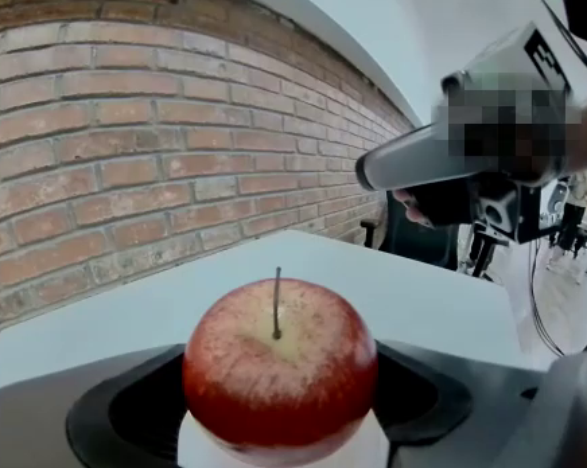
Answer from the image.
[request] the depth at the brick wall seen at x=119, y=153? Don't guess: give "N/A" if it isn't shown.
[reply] 28.4 cm
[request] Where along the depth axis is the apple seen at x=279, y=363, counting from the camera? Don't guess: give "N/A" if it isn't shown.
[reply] 6.4 cm
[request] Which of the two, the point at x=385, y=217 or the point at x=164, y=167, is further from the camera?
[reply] the point at x=385, y=217
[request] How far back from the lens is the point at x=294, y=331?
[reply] 7.6 cm
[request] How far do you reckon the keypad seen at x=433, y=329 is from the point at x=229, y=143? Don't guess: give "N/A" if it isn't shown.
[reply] N/A
